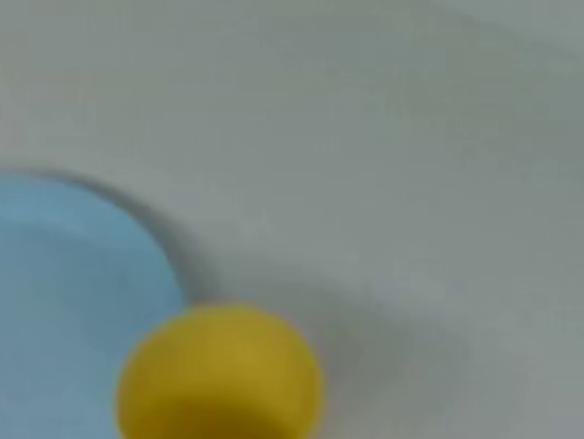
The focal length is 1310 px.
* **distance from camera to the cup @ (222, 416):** 0.553 meters
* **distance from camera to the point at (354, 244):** 0.623 meters
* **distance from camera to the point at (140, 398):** 0.523 meters
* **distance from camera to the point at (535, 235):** 0.627 meters
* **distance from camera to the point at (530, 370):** 0.587 meters
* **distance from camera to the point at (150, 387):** 0.528 meters
